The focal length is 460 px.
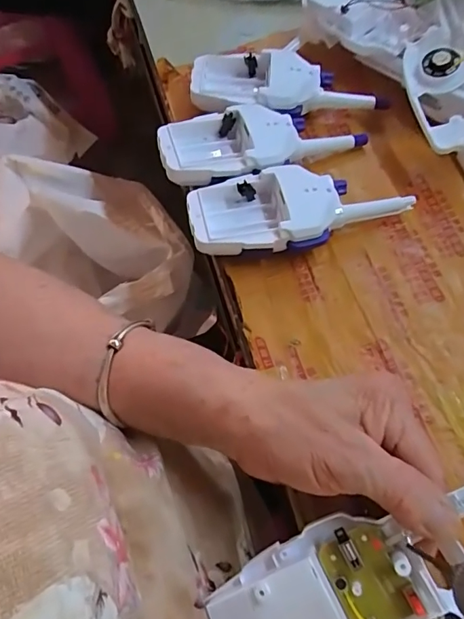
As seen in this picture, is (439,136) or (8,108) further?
(8,108)

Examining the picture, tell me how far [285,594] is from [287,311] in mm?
176

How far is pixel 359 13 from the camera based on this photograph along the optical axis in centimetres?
39.6

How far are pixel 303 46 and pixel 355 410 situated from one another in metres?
0.372

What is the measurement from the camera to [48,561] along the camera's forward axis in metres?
0.144

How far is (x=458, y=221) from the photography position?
1.164ft

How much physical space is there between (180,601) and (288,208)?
24.3 cm

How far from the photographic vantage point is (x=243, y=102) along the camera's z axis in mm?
385

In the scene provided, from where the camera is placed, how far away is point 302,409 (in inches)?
8.40

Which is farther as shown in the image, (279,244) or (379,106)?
(379,106)

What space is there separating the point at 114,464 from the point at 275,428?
87mm

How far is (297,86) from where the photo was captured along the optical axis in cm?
38.2

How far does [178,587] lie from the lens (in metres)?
0.214

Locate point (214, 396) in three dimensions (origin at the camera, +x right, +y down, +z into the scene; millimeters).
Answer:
(-9, 44, 231)

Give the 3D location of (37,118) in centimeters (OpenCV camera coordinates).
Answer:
(-35.2, -34.6, 83.2)

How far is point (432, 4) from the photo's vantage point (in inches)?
14.54

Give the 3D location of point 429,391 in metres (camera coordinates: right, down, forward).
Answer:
(0.128, 0.053, 0.297)

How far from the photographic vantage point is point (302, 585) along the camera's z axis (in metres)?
0.211

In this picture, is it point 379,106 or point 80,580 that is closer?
point 80,580

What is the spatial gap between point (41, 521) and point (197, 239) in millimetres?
211

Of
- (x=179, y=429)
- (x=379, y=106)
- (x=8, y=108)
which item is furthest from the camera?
(x=8, y=108)

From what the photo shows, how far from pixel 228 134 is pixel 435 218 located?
0.178m

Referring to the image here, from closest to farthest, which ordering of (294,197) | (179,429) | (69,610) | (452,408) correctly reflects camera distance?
1. (69,610)
2. (179,429)
3. (452,408)
4. (294,197)
